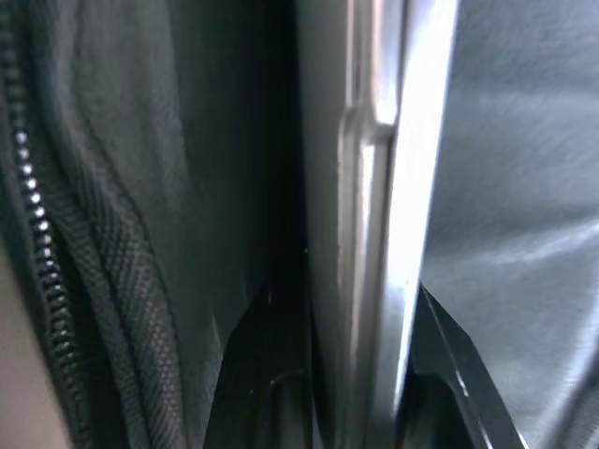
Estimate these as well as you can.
Question: Camera distance of the spot at (298, 268) (mm)? No need to be exact.
Answer: 72 mm.

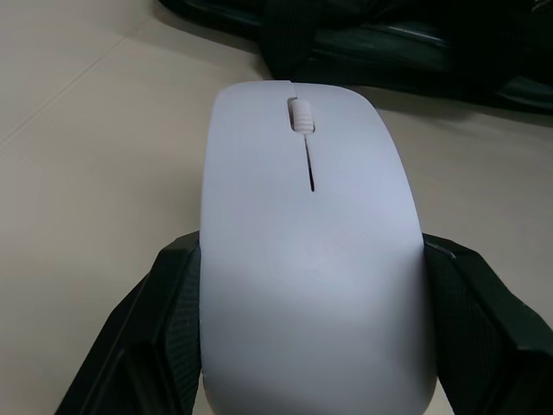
Question: Camera distance of the spot at (326, 379) (mm)? No need to be exact.
Answer: 70 mm.

